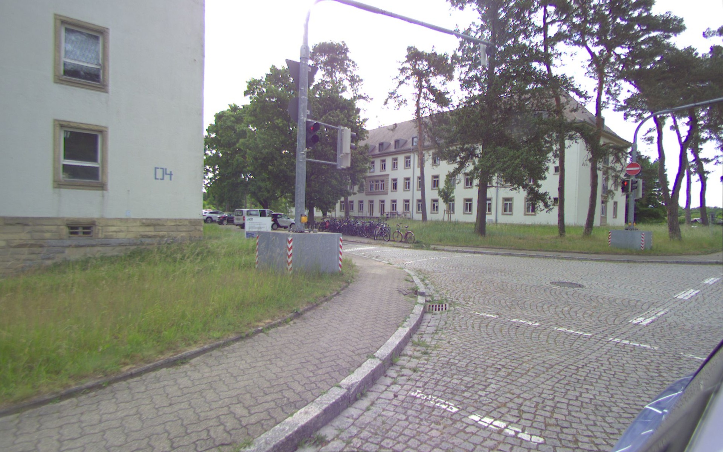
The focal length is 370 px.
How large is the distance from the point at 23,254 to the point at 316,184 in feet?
77.6

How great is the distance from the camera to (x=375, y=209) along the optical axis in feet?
220

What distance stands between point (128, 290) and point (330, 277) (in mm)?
3603

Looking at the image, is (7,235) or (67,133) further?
(67,133)

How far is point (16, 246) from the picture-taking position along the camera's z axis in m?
12.2

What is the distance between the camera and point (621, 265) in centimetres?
1272

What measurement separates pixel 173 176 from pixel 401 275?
10747mm

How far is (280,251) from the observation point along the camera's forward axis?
21.3ft

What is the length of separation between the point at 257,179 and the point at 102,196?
3547 centimetres

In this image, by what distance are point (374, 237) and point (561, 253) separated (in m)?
10.5

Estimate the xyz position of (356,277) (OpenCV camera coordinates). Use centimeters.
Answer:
(-1, 126, 880)

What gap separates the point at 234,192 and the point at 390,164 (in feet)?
89.0

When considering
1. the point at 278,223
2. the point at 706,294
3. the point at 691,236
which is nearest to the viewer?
the point at 706,294

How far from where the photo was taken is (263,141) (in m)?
27.1

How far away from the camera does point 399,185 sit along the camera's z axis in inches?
2462

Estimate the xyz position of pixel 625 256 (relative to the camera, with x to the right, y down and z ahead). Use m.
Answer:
(11.33, 1.40, 15.76)

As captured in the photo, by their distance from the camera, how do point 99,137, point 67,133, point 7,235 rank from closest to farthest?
point 7,235, point 99,137, point 67,133

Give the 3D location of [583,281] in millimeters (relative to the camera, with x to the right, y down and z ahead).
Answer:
(5451, 1377, 8976)

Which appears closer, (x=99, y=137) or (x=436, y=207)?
(x=99, y=137)

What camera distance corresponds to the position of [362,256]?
14129 millimetres

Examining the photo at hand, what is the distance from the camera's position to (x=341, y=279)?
7.81 meters

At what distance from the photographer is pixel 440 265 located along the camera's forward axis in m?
11.9

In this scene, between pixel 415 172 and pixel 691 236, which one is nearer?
pixel 691 236
